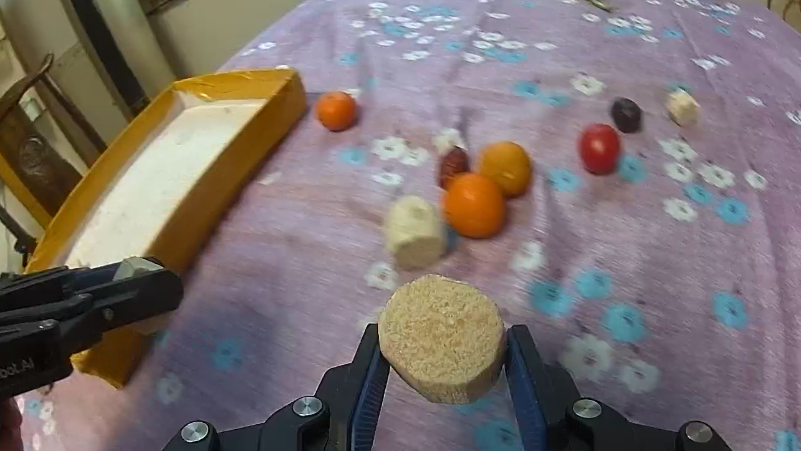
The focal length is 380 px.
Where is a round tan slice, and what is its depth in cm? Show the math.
Position in the image: (441, 337)
Endpoints: (391, 295), (494, 377)
Apparent size = √((494 − 391)² + (377 − 295)²) = 132 px
Real size ≈ 3.8 cm
Depth = focal length × real size ÷ apparent size = 380 × 3.8 ÷ 132 = 10.9 cm
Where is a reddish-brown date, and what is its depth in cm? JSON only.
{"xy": [454, 163], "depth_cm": 23.5}
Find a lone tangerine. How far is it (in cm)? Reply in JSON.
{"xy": [335, 110], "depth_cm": 29.2}
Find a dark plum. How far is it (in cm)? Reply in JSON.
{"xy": [626, 113], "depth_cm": 24.1}
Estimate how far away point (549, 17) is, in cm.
39.8
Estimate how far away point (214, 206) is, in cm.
25.5
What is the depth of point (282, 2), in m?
1.274
